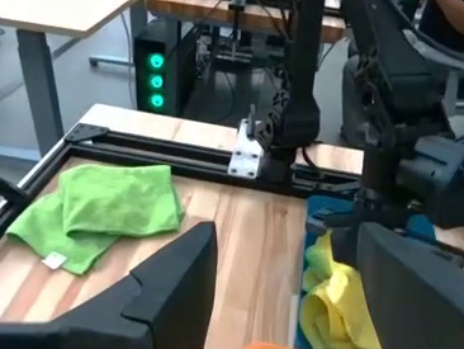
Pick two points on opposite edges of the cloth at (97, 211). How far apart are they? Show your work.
True size ≈ 22.7 cm
Edges: (27, 244), (170, 177)
Size in the image = √((170 − 27)² + (244 − 177)²) = 158 px
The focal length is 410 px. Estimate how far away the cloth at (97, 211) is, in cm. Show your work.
Distance = focal length × true size ÷ size in the image = 410 × 22.7 ÷ 158 = 58.9 cm
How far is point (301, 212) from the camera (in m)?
0.685
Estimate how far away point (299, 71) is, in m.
0.600
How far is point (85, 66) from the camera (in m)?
2.978
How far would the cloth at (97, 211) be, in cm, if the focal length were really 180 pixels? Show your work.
Distance = focal length × true size ÷ size in the image = 180 × 22.7 ÷ 158 = 25.9 cm
